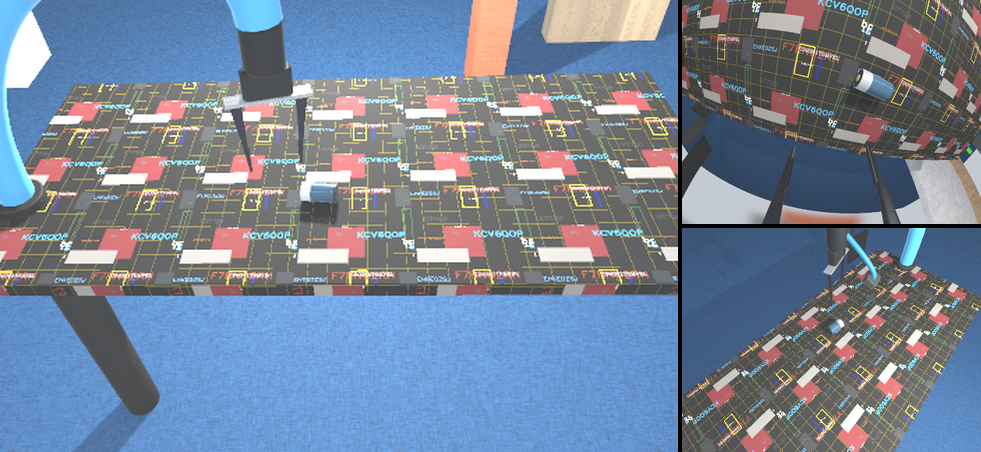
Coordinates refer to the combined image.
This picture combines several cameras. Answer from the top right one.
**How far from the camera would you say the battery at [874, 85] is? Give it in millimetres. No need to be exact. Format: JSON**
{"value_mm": 177}

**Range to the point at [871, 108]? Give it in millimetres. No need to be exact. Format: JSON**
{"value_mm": 237}

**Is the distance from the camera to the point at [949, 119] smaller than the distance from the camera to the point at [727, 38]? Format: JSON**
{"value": false}

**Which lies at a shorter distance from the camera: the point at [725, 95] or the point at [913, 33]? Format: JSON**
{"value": "point at [913, 33]"}

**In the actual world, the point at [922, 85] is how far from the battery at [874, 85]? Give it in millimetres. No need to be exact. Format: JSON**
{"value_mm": 125}

